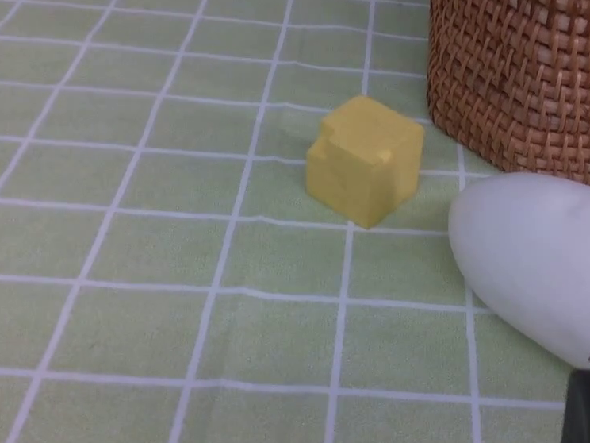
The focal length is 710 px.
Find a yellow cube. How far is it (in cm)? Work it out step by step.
Location: (363, 157)
Edges: (339, 213), (393, 110)
Apparent span = sqrt((393 - 339)**2 + (213 - 110)**2) = 116 px
Actual span ~ 4.6 cm
Depth = focal length * actual span / apparent span = 710 * 4.6 / 116 = 28.2 cm
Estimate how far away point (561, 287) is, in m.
0.221
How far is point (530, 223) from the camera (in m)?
0.229
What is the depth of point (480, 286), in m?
0.248
